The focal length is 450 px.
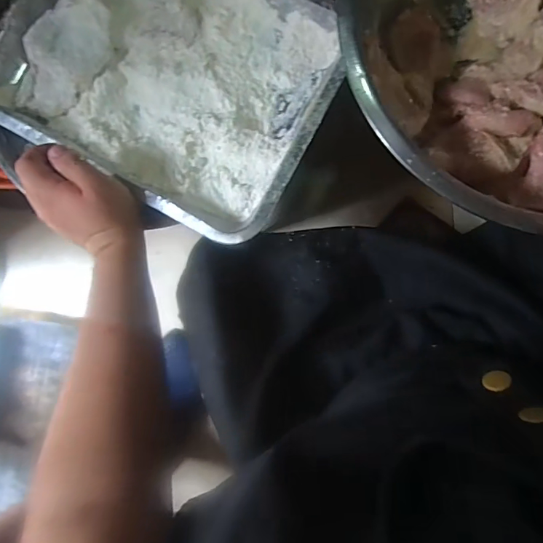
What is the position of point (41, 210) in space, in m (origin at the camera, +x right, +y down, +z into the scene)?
(-0.210, -0.057, 0.431)

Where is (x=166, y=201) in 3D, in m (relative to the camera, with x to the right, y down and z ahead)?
(-0.101, -0.068, 0.442)

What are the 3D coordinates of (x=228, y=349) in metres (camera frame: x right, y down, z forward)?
(-0.046, 0.084, 0.502)

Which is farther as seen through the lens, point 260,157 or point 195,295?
point 195,295

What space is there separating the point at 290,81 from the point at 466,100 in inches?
7.25

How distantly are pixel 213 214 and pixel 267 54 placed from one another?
17.7cm

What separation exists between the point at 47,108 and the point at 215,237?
24.0 cm

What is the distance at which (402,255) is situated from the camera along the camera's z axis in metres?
0.477

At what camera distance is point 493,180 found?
41.8cm

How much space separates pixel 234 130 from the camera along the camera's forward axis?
0.445 metres

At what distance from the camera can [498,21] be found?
18.08 inches

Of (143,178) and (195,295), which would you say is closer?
(143,178)

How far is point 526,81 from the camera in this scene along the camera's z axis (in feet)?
1.435

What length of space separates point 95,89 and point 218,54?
0.133 m

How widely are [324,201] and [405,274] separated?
0.385 metres

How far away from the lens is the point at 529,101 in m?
0.429

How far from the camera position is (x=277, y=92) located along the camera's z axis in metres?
0.457

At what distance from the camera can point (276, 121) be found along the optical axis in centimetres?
45.5

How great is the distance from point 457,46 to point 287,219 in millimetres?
402

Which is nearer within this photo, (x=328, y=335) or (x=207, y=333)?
(x=328, y=335)

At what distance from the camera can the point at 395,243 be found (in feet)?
1.571
